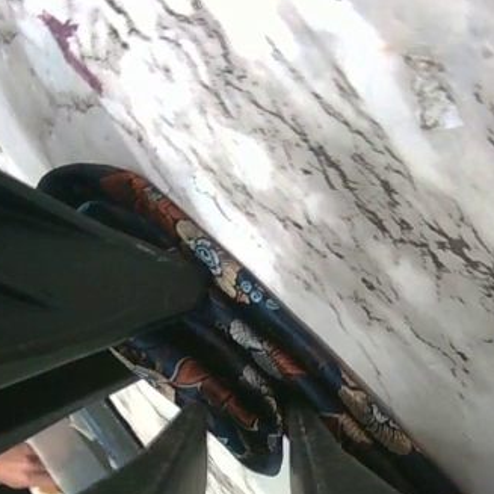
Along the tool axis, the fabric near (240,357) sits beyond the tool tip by 1.2 centimeters.
